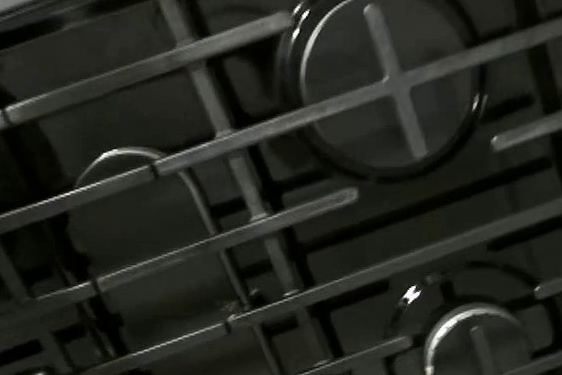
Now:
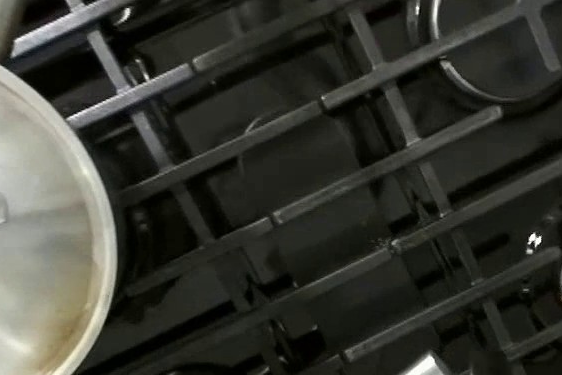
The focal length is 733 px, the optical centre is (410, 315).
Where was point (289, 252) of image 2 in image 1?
[122, 308]
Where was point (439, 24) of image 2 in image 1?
[306, 80]
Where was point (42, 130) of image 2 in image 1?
out of view
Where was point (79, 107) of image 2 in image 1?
out of view
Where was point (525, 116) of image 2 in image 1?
[397, 187]
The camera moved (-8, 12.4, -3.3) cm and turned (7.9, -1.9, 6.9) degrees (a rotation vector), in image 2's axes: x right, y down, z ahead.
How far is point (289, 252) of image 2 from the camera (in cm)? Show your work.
Match in image 1: (122, 308)
Lens distortion: small
With the camera's turn undone = (122, 308) rotated by (-7.9, 1.9, -6.9) degrees = (154, 442)
Shift in y = 442 - 252 = 190 px
Pixels from centre = 442 - 315 = 127 px
Depth = (focal length * move down - pixels from centre * move ahead) / shift = (733 * 12.4 - 127 * (-3.3)) / 190 = (9089.2 - (-419.1)) / 190 = 9508.3 / 190 = 50.0 cm
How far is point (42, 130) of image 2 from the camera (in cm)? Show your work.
Match in image 1: out of view, so can't triangulate
Depth by eye ~ 34.2 cm
